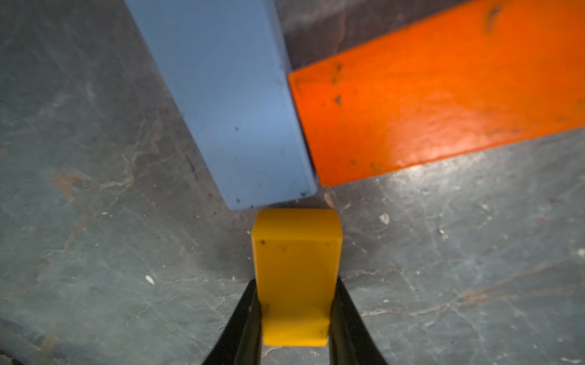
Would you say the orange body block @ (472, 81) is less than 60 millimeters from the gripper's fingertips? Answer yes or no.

No

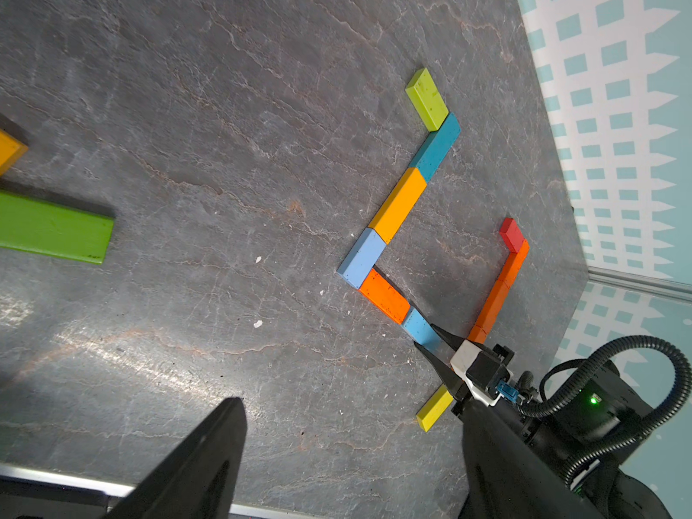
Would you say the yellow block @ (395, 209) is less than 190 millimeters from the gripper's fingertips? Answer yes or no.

No

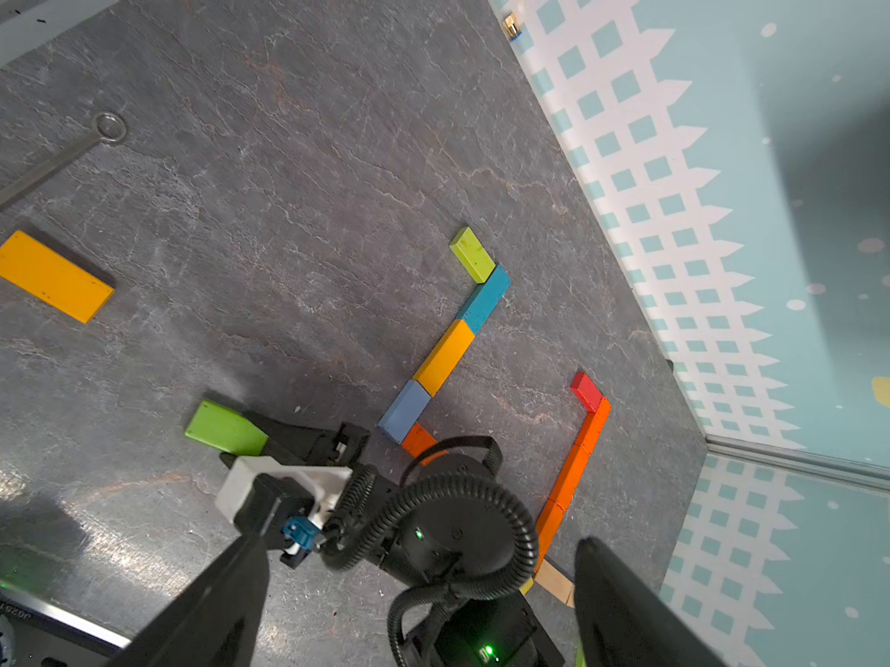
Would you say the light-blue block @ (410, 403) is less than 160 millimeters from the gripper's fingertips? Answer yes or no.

No

